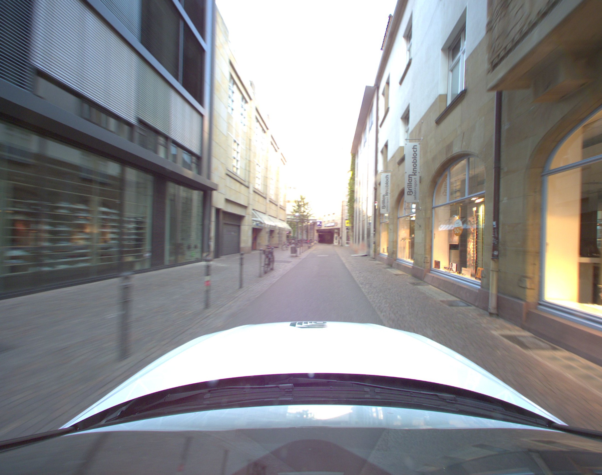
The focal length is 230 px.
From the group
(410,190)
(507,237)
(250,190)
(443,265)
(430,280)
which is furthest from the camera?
(250,190)

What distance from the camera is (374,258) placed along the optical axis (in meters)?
15.8

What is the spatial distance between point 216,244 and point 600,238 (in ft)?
48.4

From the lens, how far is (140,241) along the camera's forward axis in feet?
27.1

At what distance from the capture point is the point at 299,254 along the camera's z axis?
2016cm

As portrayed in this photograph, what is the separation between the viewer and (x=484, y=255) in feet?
15.5

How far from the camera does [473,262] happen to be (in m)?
5.77

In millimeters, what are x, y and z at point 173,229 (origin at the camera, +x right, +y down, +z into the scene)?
(-7173, -341, 12305)

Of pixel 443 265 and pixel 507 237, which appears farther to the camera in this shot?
pixel 443 265

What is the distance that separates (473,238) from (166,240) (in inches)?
428

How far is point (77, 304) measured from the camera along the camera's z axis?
457 cm

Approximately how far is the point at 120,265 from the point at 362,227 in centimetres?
1855

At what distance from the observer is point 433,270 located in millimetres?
7448

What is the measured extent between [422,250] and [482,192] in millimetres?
3270

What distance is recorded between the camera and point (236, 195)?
16308mm

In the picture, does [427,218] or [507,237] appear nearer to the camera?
[507,237]

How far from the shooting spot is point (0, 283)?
5.64 meters

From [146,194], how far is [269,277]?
18.8 ft

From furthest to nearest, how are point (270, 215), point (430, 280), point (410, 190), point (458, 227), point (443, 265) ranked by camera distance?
point (270, 215), point (410, 190), point (443, 265), point (430, 280), point (458, 227)

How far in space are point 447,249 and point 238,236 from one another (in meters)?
15.2

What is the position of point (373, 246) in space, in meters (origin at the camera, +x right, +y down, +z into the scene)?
(4.86, 0.73, 15.97)

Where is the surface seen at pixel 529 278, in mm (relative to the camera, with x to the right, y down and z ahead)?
(3749, 706, 3772)

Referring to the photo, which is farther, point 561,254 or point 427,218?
point 427,218
